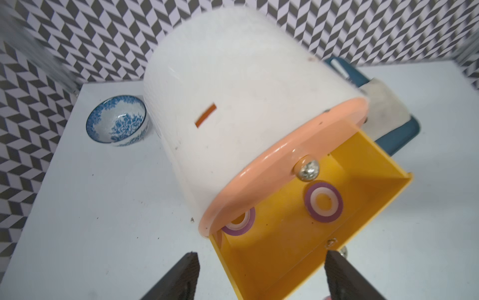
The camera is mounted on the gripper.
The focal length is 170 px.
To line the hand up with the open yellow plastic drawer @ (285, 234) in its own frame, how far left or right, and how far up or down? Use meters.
right 0.047 m and down 0.111 m
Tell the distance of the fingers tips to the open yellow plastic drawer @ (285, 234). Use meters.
approximately 0.162 m
